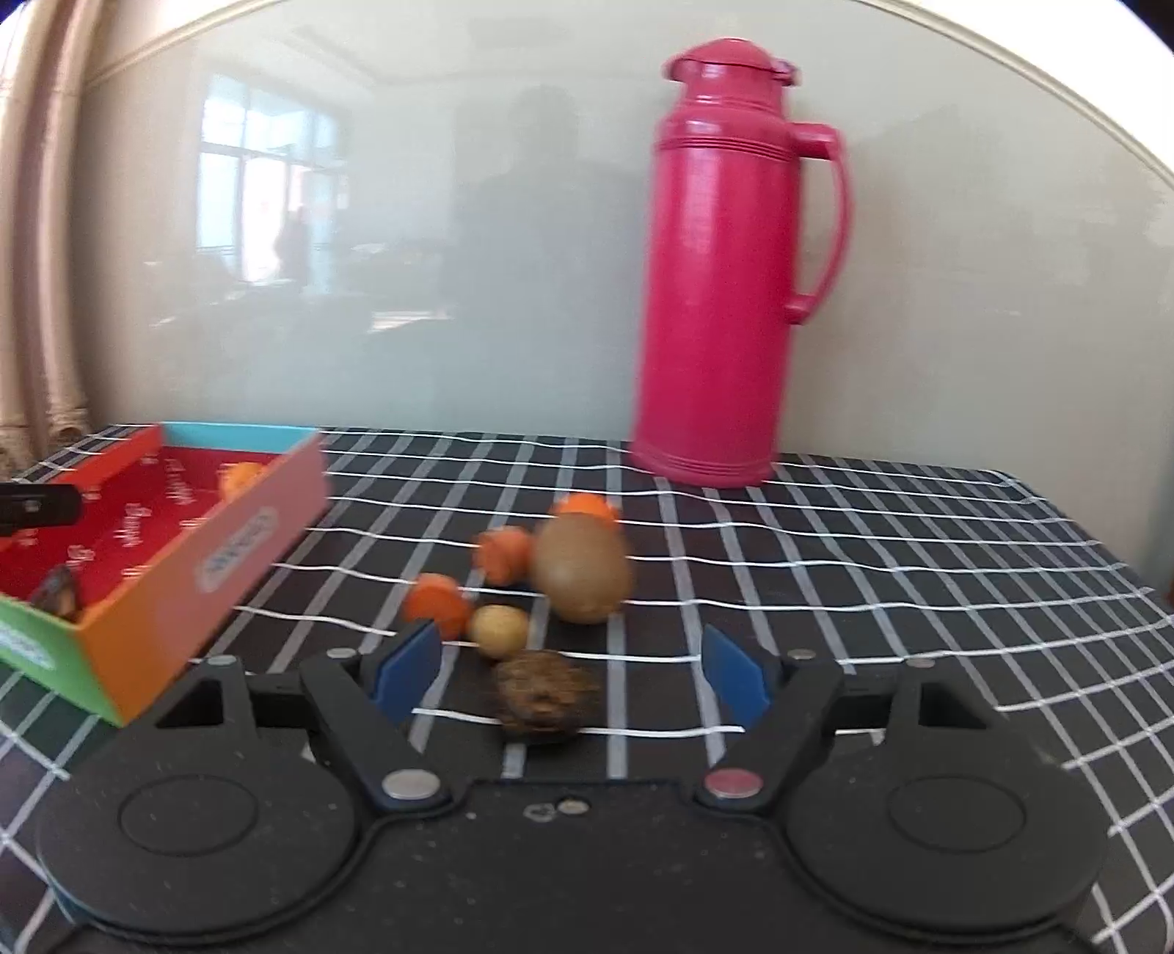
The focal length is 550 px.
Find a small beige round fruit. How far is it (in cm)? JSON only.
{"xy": [499, 630], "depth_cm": 22.7}
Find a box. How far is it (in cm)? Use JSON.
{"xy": [161, 558], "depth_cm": 18.6}
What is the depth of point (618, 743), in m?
0.20
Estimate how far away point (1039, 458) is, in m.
0.52
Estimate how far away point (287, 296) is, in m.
0.51
